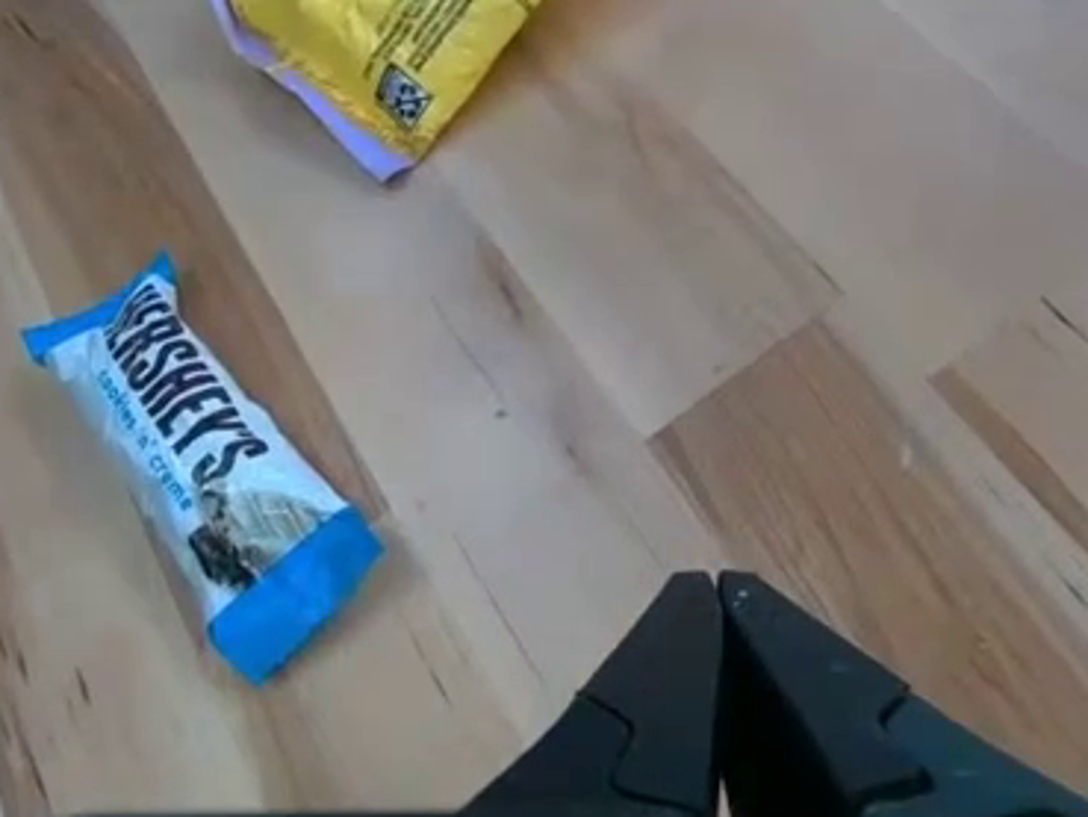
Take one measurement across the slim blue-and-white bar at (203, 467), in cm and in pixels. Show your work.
True size ≈ 2.7 cm
Endpoints: (143, 506), (275, 422)
Size in pixels = √((275 - 143)² + (506 - 422)²) = 156 px
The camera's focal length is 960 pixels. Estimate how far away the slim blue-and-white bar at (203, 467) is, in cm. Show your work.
Distance from the camera = focal length × true size / size in pixels = 960 × 2.7 / 156 = 16.6 cm
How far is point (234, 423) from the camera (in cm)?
17.2
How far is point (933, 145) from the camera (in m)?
0.17
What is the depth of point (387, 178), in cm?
20.2
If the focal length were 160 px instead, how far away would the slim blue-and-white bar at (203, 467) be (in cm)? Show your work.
Distance from the camera = focal length × true size / size in pixels = 160 × 2.7 / 156 = 2.8 cm
